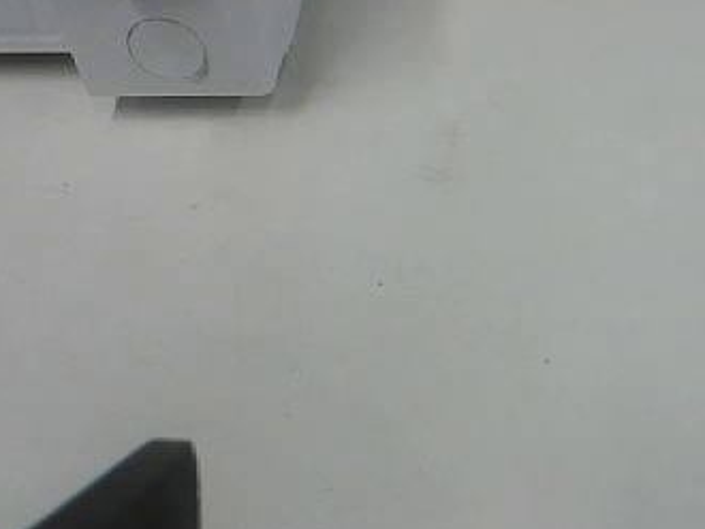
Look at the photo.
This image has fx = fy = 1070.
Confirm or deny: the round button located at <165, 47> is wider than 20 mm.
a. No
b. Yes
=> b
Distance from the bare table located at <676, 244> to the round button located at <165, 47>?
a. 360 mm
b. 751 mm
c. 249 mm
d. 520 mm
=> c
